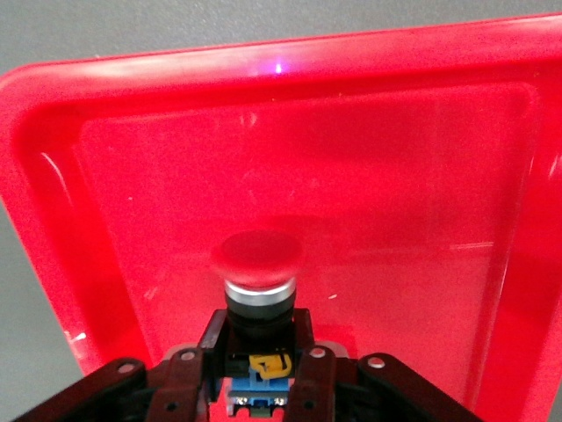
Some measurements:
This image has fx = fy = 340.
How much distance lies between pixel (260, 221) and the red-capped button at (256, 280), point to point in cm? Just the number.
6.1

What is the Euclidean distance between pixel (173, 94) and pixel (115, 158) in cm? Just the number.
5.0

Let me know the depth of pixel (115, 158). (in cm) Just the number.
16.7

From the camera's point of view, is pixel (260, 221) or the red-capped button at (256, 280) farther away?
pixel (260, 221)

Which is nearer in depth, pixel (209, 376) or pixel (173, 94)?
pixel (209, 376)

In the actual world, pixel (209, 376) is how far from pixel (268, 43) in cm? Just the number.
13.0

